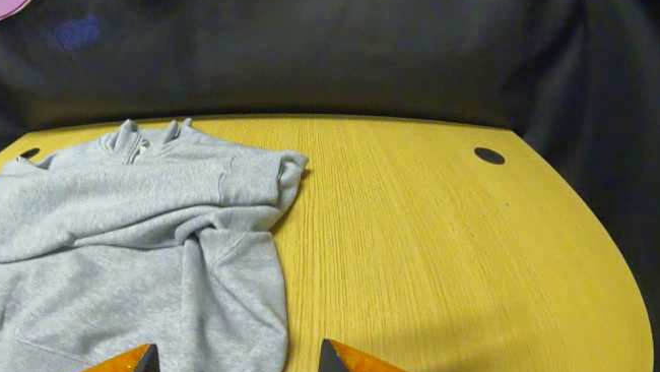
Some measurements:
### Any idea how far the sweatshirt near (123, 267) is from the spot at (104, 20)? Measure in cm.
about 52.1 cm

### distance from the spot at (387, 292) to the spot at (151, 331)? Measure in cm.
about 19.9 cm

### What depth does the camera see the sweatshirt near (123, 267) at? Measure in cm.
about 24.2 cm

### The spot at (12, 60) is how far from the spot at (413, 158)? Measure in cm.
about 80.6 cm

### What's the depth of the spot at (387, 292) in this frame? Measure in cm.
about 27.0 cm

